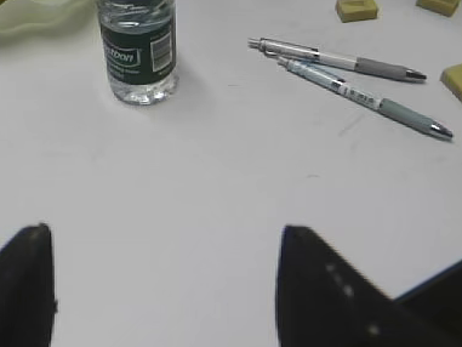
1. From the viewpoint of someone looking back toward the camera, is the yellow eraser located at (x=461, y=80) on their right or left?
left
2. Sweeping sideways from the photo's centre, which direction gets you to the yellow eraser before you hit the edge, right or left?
right
